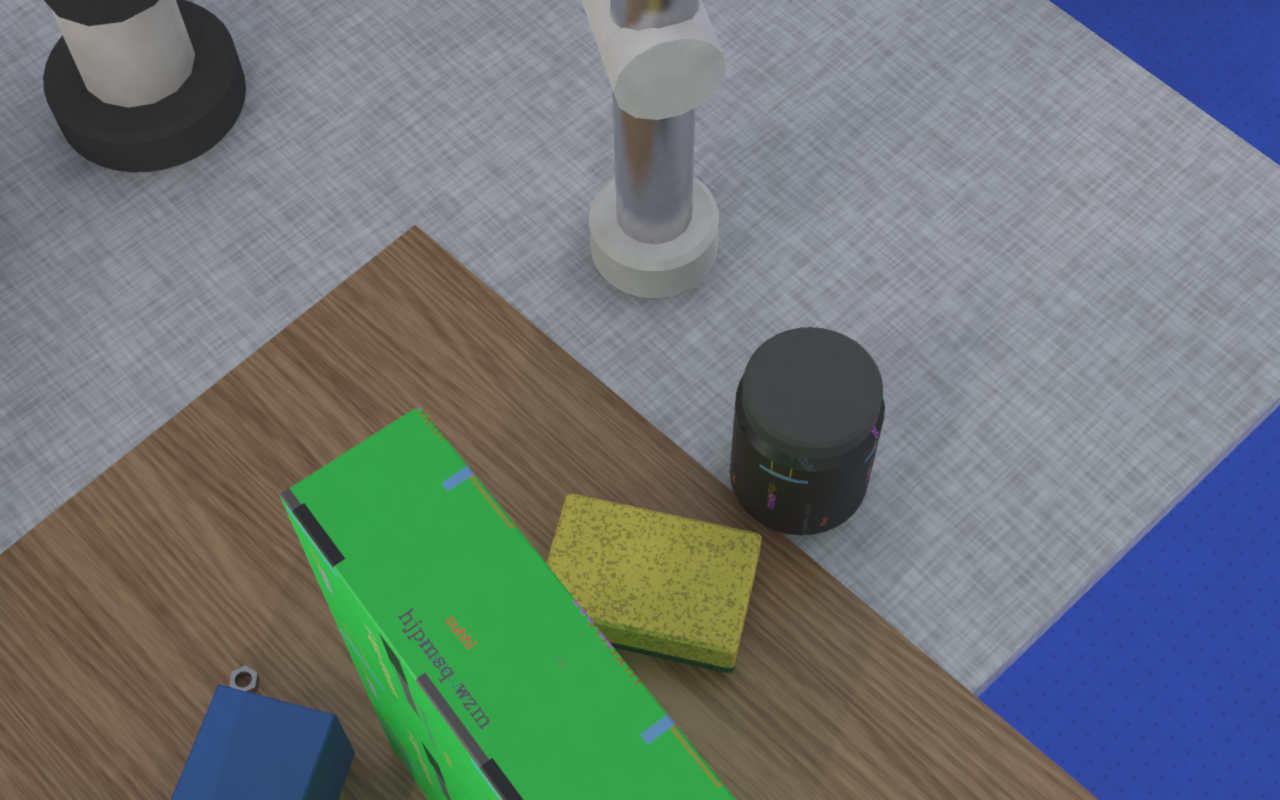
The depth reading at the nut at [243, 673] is 82.9 centimeters.
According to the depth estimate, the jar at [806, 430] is 78.7 centimeters from the camera.
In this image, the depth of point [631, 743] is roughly 52.6 centimeters.
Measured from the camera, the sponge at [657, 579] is 82.4 centimeters away.
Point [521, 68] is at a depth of 102.7 centimeters.
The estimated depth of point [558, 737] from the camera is 52.8 centimeters.
